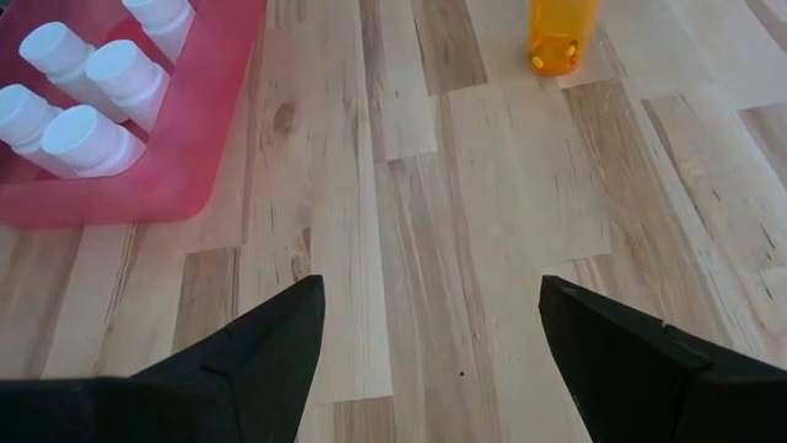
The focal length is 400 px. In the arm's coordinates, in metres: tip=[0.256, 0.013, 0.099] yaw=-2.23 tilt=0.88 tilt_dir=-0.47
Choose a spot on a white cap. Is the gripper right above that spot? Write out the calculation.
White cap: pixel (53, 49)
Going straight down, the gripper lands at: (467, 360)
Offset right in the picture: about -0.262 m
Offset up in the picture: about 0.199 m
Picture right, in the arm's axes = (cos(yaw), sin(yaw)) = (cos(-2.23), sin(-2.23)) = (-0.612, -0.790)
Picture up, in the arm's axes = (-sin(yaw), cos(yaw)) = (0.790, -0.612)
Move = offset right * picture right + offset up * picture up = -0.262 * (-0.612, -0.790) + 0.199 * (0.790, -0.612) = (0.318, 0.085) m
Goal = tip + move = (0.256, 0.013) + (0.318, 0.085) = (0.574, 0.098) m
Distance to move = sqrt(0.318^2 + 0.085^2) = 0.329 m
Lined up (within 0.02 m)? 0.329 >= 0.02, so no
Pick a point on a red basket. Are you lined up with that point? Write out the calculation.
Red basket: pixel (160, 192)
Going straight down, the gripper lands at: (467, 360)
Offset right in the picture: about -0.177 m
Offset up in the picture: about 0.097 m
Picture right, in the arm's axes = (cos(yaw), sin(yaw)) = (cos(-2.23), sin(-2.23)) = (-0.612, -0.790)
Picture up, in the arm's axes = (-sin(yaw), cos(yaw)) = (0.790, -0.612)
Move = offset right * picture right + offset up * picture up = -0.177 * (-0.612, -0.790) + 0.097 * (0.790, -0.612) = (0.185, 0.080) m
Goal = tip + move = (0.256, 0.013) + (0.185, 0.080) = (0.441, 0.093) m
Distance to move = sqrt(0.185^2 + 0.080^2) = 0.202 m
Lined up (within 0.02 m)? 0.202 >= 0.02, so no
